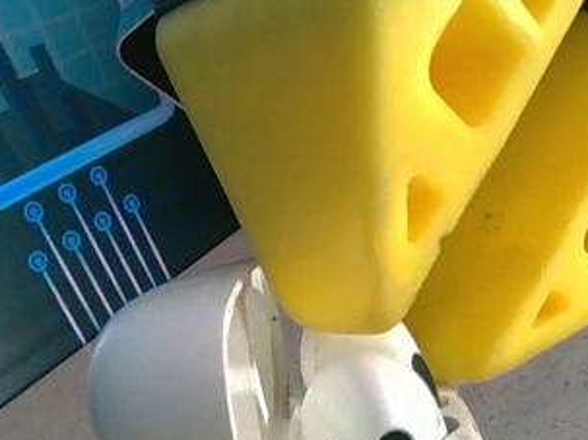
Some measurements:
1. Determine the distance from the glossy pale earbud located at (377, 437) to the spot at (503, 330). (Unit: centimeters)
3.0
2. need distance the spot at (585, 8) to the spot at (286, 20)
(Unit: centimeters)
5.3
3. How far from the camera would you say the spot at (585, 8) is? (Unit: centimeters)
10.2
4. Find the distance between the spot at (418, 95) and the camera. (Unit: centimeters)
6.8
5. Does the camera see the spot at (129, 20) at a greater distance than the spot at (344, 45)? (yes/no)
yes
